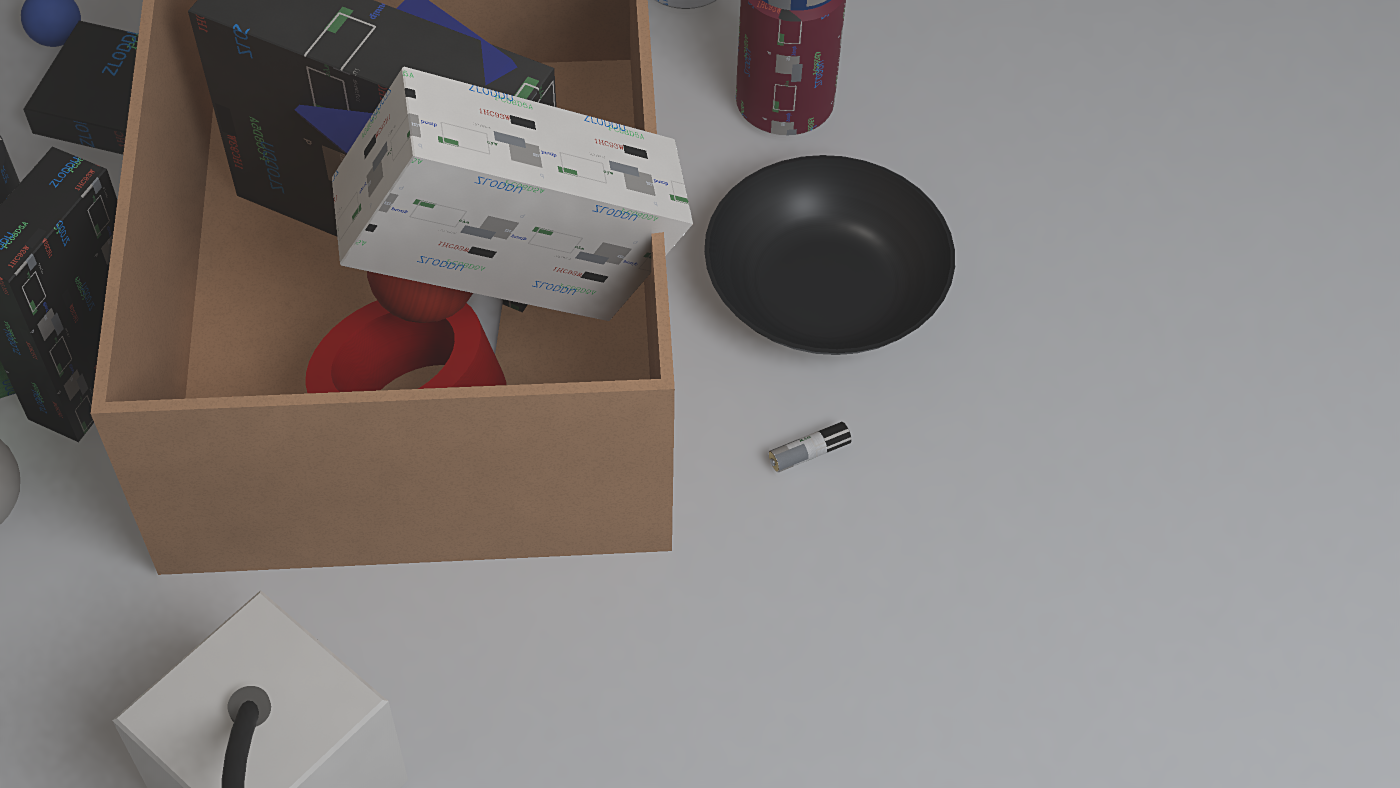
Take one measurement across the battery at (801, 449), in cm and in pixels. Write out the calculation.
Physical size ≈ 5.3 cm
Edge pixels: (771, 462), (849, 431)
Size in the image = √((849 − 771)² + (462 − 431)²) = 84 px
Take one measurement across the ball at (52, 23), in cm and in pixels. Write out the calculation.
Physical size ≈ 3.6 cm
Edge pixels: (22, 23), (76, 23)
Size in the image = 76 − 22 = 54 px
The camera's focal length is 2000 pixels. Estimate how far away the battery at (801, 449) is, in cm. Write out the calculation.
Depth = focal length × physical size ÷ size in the image = 2000 × 5.3 ÷ 84 = 126.2 cm
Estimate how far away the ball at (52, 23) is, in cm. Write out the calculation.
Depth = focal length × physical size ÷ size in the image = 2000 × 3.6 ÷ 54 = 133.3 cm
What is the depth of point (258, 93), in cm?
121.7
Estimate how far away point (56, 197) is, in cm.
111.8
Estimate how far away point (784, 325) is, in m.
1.271
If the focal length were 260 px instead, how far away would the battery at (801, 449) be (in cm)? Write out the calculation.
Depth = focal length × physical size ÷ size in the image = 260 × 5.3 ÷ 84 = 16.4 cm
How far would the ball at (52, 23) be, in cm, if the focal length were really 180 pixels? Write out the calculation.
Depth = focal length × physical size ÷ size in the image = 180 × 3.6 ÷ 54 = 12.0 cm
